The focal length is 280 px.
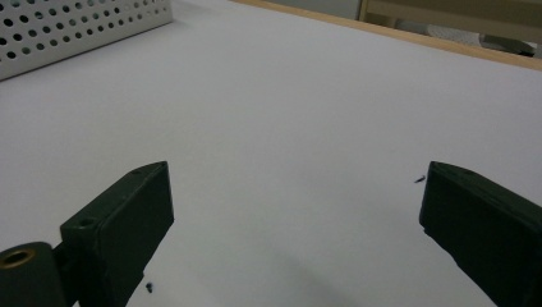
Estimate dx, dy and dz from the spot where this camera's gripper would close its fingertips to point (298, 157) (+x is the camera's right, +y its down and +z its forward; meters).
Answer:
(0.013, -0.003, 0.105)

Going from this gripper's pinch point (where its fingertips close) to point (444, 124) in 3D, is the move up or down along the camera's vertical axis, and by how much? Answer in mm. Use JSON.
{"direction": "up", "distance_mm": 32}

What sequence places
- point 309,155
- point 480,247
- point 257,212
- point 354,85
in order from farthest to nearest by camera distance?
point 354,85, point 309,155, point 257,212, point 480,247

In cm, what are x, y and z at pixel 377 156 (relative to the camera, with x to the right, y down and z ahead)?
(8.4, 0.3, 21.6)

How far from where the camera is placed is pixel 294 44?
37.7 cm

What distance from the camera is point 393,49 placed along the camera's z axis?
1.177ft

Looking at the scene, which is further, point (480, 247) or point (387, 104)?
point (387, 104)

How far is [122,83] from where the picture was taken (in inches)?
12.17

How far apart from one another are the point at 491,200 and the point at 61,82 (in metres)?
0.39

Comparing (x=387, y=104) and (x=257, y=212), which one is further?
(x=387, y=104)

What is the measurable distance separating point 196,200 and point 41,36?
30.9cm

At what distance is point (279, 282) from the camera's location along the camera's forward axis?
14.9 centimetres

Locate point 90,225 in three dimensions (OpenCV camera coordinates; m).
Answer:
(-0.037, 0.015, 0.057)

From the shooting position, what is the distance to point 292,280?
149 millimetres

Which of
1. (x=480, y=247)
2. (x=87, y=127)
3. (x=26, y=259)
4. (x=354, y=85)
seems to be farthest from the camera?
(x=354, y=85)

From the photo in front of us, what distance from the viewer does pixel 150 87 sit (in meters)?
0.30

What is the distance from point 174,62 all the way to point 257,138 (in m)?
0.19

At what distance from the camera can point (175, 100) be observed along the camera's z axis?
0.926ft

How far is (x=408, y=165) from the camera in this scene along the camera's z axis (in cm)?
20.9

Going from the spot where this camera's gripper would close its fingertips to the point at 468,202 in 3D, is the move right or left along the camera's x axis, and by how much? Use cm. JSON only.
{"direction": "right", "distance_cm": 4.6}

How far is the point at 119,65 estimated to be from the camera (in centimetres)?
34.2

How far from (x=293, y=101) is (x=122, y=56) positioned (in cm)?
24.4

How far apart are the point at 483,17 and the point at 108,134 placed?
4.715 feet

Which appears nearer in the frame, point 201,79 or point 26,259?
point 26,259

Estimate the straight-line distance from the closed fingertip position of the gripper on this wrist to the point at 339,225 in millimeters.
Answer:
79

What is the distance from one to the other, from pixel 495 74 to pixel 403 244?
264 mm

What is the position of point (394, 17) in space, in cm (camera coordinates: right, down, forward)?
(59.9, -65.7, 133.4)
